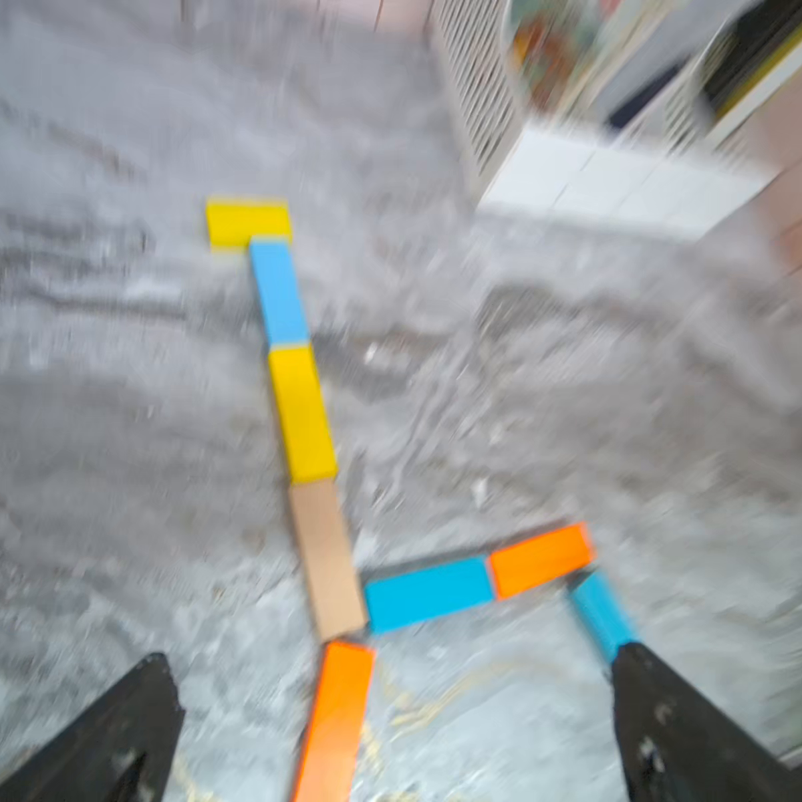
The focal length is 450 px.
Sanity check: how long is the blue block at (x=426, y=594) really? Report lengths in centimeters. About 8.6cm.
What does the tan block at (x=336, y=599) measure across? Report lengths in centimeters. Roughly 2.9cm.
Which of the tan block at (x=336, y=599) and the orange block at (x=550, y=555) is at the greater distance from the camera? It's the orange block.
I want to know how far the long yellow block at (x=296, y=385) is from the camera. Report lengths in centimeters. Maybe 30.6cm.
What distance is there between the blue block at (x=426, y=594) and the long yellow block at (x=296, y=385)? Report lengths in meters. Just about 0.155m.
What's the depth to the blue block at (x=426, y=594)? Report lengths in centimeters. That's 29.1cm.
